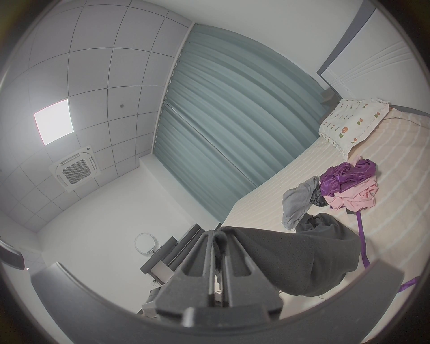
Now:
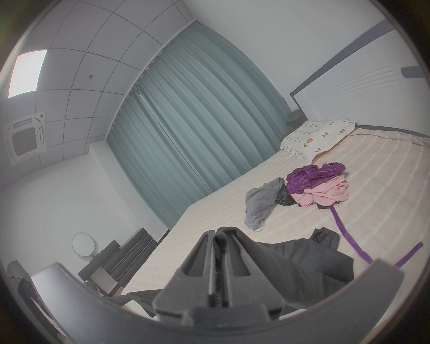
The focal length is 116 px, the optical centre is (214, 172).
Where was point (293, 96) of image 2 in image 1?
[321, 75]
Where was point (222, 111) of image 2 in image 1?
[252, 105]
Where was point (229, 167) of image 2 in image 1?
[270, 160]
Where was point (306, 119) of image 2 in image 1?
[341, 97]
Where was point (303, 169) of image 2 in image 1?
[336, 169]
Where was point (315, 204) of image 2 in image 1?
[344, 208]
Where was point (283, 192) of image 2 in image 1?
[317, 192]
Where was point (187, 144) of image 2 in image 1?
[225, 144]
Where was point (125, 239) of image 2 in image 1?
[182, 235]
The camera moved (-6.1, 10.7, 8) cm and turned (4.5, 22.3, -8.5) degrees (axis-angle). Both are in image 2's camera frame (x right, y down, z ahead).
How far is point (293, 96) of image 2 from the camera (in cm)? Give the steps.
In image 1: (321, 75)
Lens distortion: too large to triangulate
Estimated depth ~ 94.0 cm
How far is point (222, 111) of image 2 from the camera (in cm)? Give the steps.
In image 1: (252, 105)
Lens distortion: too large to triangulate
Estimated depth ~ 150.2 cm
